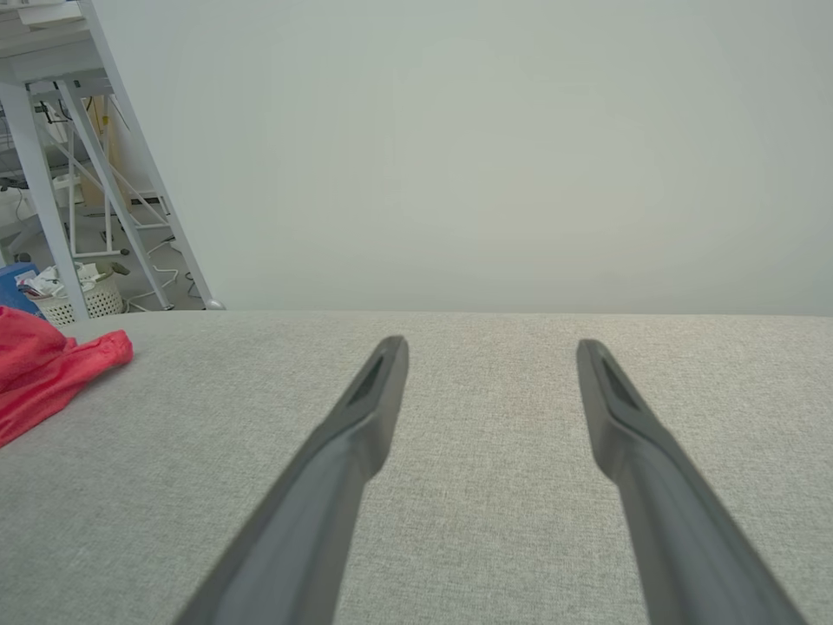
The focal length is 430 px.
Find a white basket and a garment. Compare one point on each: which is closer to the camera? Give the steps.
White basket: pixel (101, 298), depth ≈ 132.2 cm
Garment: pixel (5, 370), depth ≈ 33.6 cm
Comparison: 33.6 < 132.2
Closer to the camera: garment
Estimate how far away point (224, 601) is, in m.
0.051
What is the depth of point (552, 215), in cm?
61.2
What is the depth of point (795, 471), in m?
0.261
